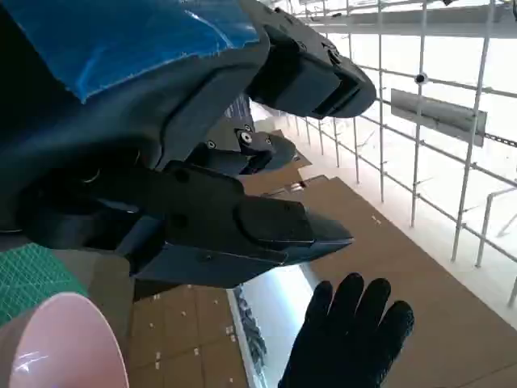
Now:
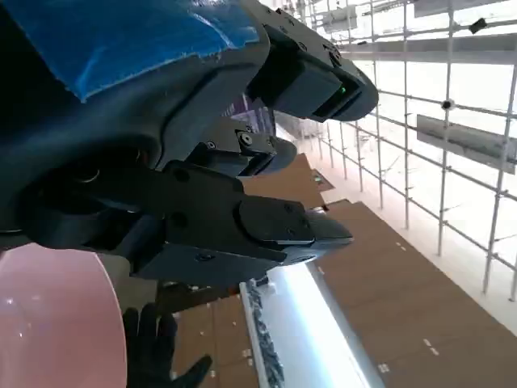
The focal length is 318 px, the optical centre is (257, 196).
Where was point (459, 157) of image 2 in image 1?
[431, 131]
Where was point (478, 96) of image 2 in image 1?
[450, 70]
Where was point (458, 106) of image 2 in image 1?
[431, 80]
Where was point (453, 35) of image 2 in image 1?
[427, 6]
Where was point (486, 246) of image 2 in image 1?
[456, 217]
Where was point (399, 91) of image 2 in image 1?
[374, 65]
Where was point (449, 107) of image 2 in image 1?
[422, 81]
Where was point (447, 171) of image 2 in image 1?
[420, 145]
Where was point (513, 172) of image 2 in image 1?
[481, 145]
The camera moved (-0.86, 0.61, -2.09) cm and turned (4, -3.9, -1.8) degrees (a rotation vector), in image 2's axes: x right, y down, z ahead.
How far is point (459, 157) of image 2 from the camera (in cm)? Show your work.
In image 1: (431, 131)
Lens distortion: small
Corrected for the turn = (431, 131) rotated by (-4, 3.9, 1.8) degrees = (460, 158)
Shift in x = 460 - 459 = 1 px, too small to triangulate
Estimated depth ≈ 290.8 cm
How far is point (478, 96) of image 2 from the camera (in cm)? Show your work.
In image 1: (450, 70)
Lens distortion: small
Corrected for the turn = (450, 70) rotated by (-4, 3.9, 1.8) degrees = (479, 97)
Shift in x = 479 - 478 = 1 px, too small to triangulate
Estimated depth ≈ 261.8 cm
